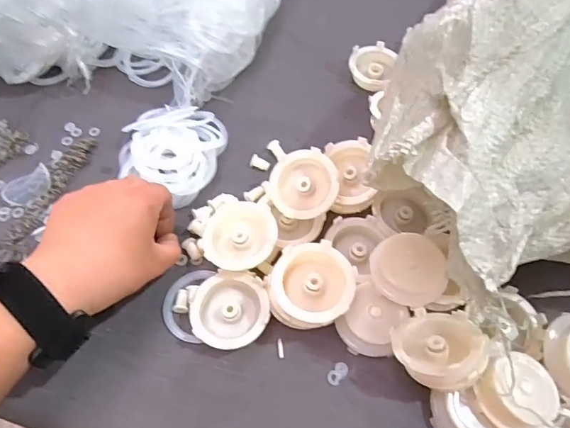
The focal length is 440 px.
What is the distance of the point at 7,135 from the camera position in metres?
0.390

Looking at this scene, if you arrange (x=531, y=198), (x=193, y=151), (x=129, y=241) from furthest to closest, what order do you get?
(x=193, y=151), (x=129, y=241), (x=531, y=198)

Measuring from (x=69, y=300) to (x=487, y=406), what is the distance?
258 mm

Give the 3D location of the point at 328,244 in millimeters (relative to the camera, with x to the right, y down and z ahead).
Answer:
(30, 21, 301)

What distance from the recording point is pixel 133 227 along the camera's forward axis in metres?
0.271

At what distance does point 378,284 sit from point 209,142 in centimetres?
18.7

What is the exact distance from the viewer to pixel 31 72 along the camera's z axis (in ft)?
1.347

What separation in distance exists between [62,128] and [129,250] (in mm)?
200

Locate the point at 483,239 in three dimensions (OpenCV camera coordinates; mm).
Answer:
(96, 12, 211)

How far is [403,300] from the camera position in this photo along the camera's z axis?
0.300 m

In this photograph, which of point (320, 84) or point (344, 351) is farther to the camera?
point (320, 84)

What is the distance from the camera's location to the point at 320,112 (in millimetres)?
429

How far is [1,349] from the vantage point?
21.8 centimetres

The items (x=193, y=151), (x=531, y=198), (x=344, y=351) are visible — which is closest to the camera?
(x=531, y=198)

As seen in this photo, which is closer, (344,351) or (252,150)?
(344,351)

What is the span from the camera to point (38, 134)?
395mm

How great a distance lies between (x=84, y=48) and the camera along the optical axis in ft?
1.317

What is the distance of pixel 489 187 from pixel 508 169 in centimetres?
1.9

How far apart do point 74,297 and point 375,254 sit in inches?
7.84

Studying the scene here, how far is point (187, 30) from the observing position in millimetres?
393

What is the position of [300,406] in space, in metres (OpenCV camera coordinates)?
(0.011, 0.129, 0.293)

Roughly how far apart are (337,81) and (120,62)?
21.9cm

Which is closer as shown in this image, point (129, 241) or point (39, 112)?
point (129, 241)
